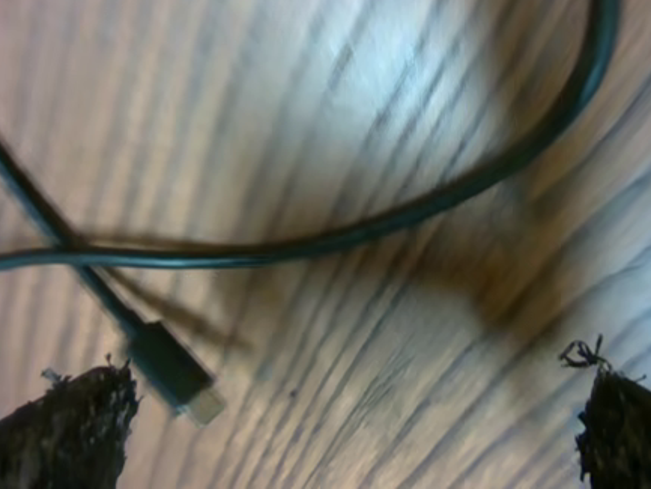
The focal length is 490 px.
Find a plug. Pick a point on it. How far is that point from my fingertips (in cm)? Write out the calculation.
Where the fingertips would meet: at (363, 395), depth ≈ 9.5 cm
Plug: at (182, 382), depth ≈ 12.2 cm
Ahead = object depth - fingertip depth = 12.2 - 9.5 = 2.7 cm
Right of the fingertips ≈ -4.5 cm
Down from the fingertips ≈ 0.7 cm
Total distance = √(ahead² + right² + down²) = √(2.7² + (-4.5)² + 0.7²) = 5.3 cm
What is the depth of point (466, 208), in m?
0.10
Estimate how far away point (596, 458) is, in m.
0.09
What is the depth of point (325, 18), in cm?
9.7
